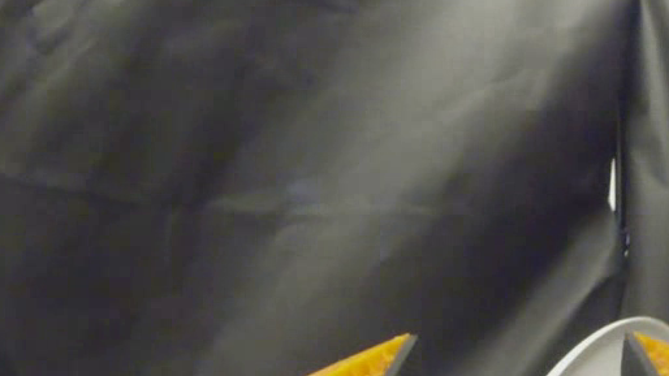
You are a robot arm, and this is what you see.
estimated depth of the spot at pixel x=518, y=52: 44.5 centimeters.
estimated depth of the spot at pixel x=575, y=138: 44.4 centimeters.
estimated depth of the spot at pixel x=652, y=207: 42.6 centimeters.
estimated depth of the spot at pixel x=229, y=220: 36.8 centimeters.
estimated depth of the spot at pixel x=415, y=184: 39.1 centimeters.
estimated depth of the spot at pixel x=631, y=112: 47.5 centimeters.
the spot at pixel x=441, y=185 distance from lens: 39.4 centimeters.
